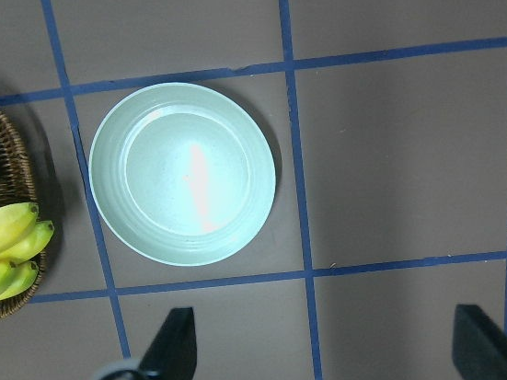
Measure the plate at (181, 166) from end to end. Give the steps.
True size: about 19.6 cm
Opposite edges: (89, 174), (274, 174)
Apparent size = 274 - 89 = 185 px
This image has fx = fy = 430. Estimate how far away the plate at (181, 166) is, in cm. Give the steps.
Distance = focal length * true size / apparent size = 430 * 19.6 / 185 = 45.6 cm
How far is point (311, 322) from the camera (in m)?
0.53
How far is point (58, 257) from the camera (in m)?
0.51
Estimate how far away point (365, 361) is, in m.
0.55
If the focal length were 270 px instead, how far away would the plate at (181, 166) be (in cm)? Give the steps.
Distance = focal length * true size / apparent size = 270 * 19.6 / 185 = 28.6 cm
